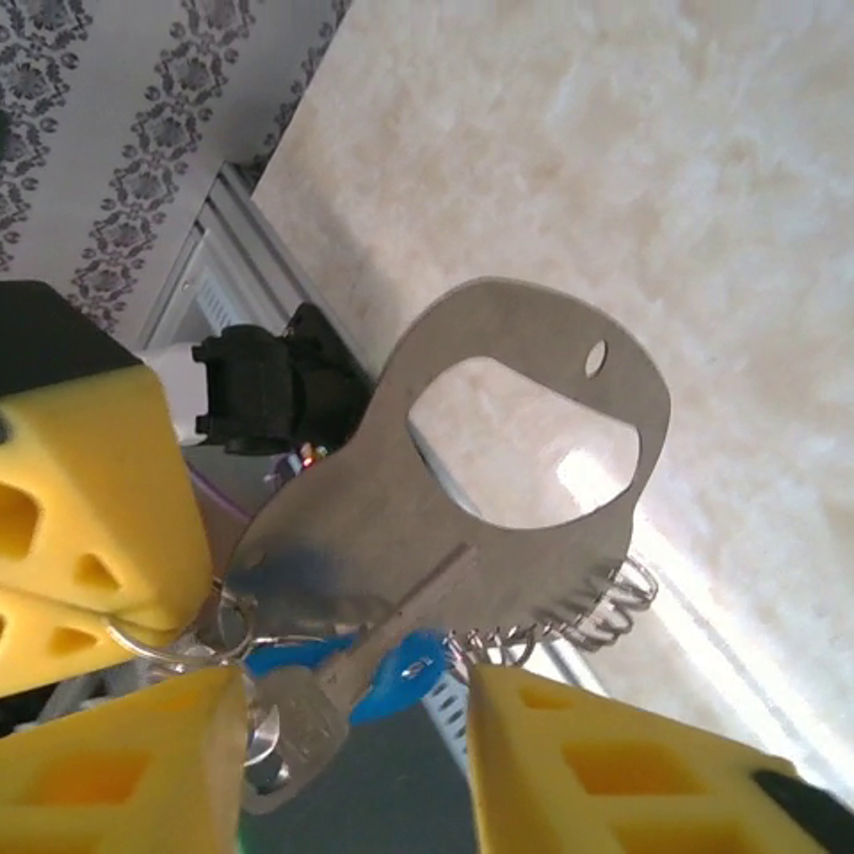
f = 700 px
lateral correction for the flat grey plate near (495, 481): right
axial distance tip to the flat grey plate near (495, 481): 34.7 centimetres
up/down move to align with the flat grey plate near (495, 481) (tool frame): 16.4 centimetres down
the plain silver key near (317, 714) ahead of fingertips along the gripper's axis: 1.6 centimetres
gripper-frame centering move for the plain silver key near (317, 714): 0.6 centimetres left, then 2.0 centimetres down
